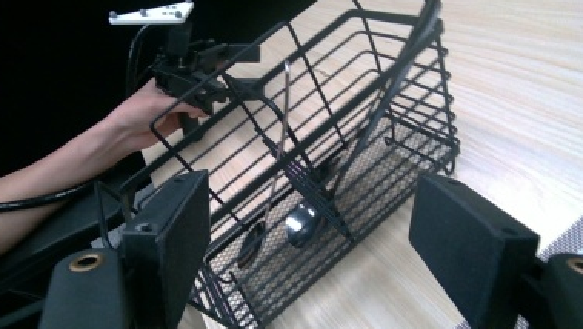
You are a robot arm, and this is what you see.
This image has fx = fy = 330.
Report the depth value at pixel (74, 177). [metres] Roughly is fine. 0.39m
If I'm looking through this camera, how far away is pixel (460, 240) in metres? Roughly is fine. 0.08m
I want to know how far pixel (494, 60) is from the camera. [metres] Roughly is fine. 0.33m
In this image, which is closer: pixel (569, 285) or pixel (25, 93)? Pixel (569, 285)
